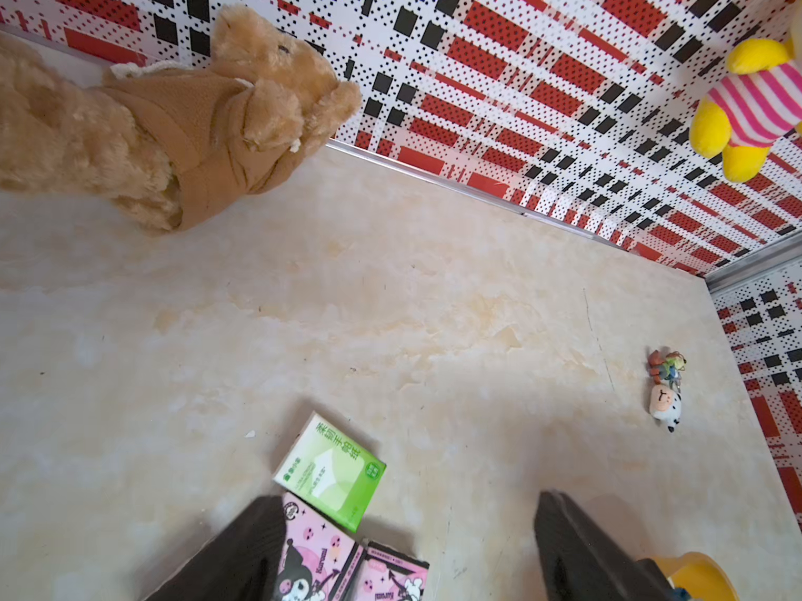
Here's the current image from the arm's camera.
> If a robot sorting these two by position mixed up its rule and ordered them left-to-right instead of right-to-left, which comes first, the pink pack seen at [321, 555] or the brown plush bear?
the brown plush bear
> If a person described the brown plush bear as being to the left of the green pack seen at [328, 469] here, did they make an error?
no
